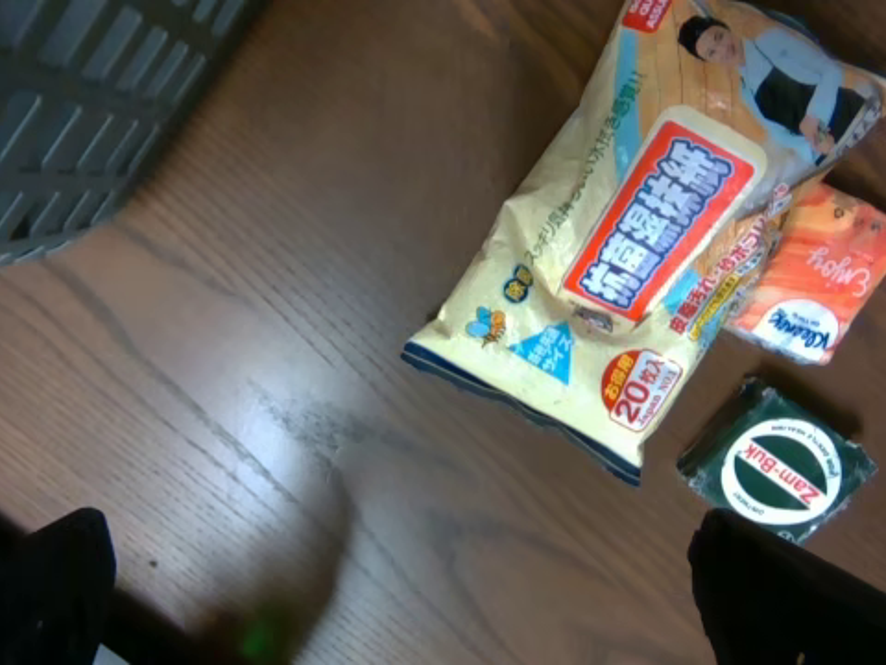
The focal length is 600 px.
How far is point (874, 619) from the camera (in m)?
0.063
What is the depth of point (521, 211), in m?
0.275
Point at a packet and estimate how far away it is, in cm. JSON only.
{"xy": [844, 241], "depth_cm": 26.4}
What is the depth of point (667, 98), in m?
0.243
